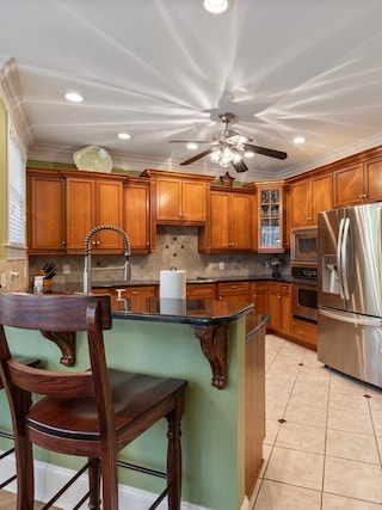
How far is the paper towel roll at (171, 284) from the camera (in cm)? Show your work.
Edges: (172, 268), (172, 299)
Actual size ≈ 15.8 cm
Size in pixels = 299 - 268 = 31 px
Focal length ≈ 330 px
Depth = focal length * actual size / size in pixels = 330 * 15.8 / 31 = 168.2 cm
